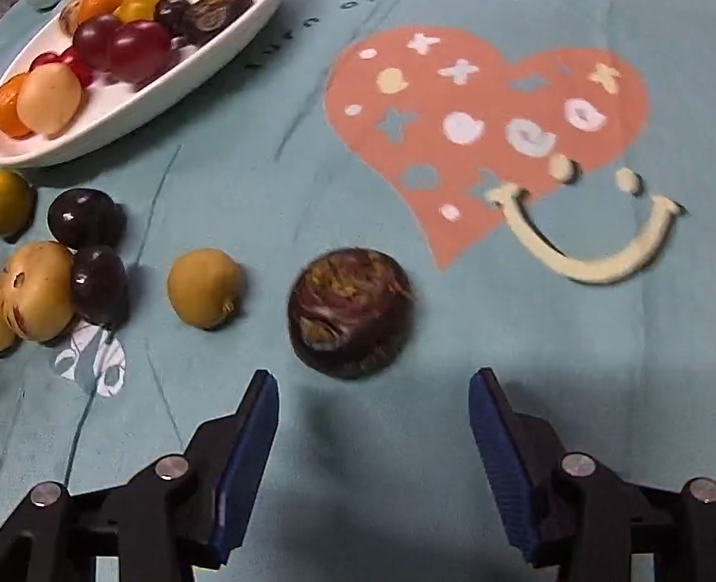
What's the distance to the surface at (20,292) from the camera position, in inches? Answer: Around 6.0 in.
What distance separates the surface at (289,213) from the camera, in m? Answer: The depth is 0.176 m.
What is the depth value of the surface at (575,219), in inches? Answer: I'd estimate 6.1 in.
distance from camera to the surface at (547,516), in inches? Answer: I'd estimate 2.7 in.
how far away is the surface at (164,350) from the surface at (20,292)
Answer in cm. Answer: They're about 7.3 cm apart.
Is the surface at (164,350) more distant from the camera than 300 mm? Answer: no
